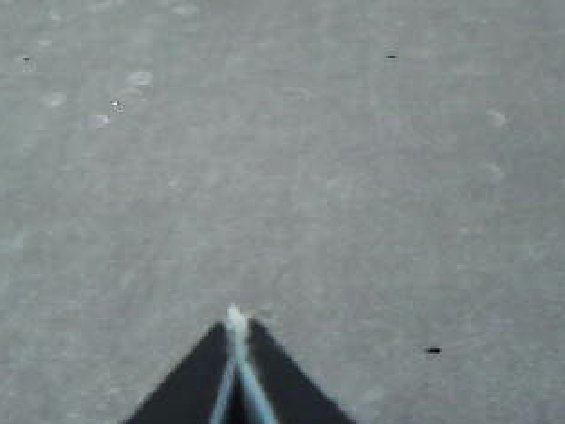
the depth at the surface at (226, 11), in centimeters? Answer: Around 55.5 cm.
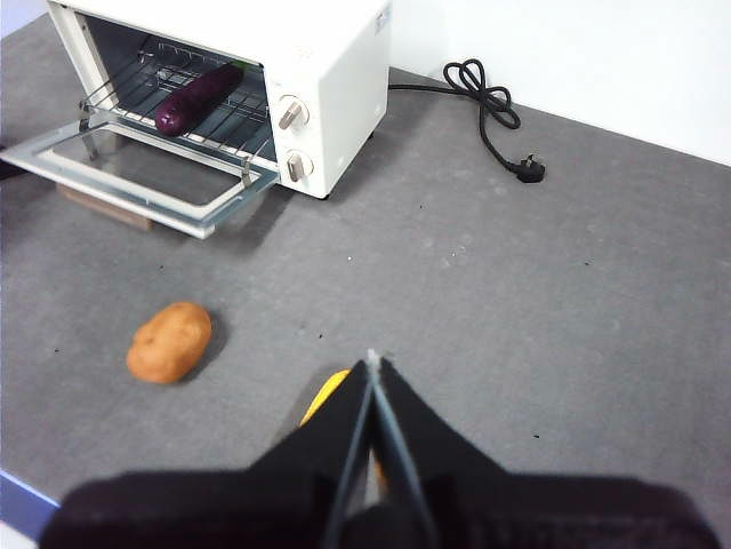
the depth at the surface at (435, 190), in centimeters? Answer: Around 72.2 cm.
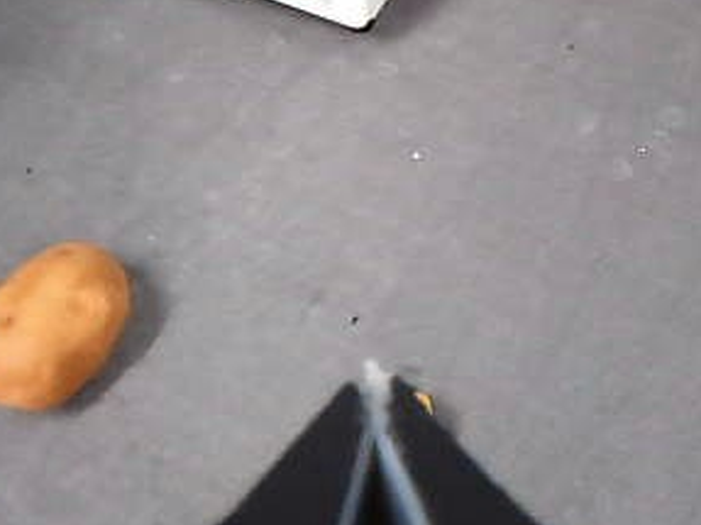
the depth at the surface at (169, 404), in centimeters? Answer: Around 56.1 cm.
